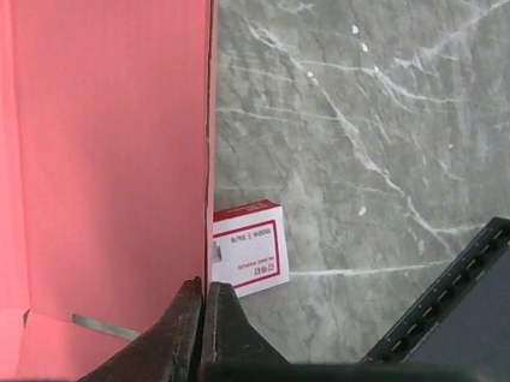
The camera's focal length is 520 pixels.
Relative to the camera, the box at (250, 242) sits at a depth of 233 millimeters.
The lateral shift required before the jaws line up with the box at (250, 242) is 15 millimeters right.
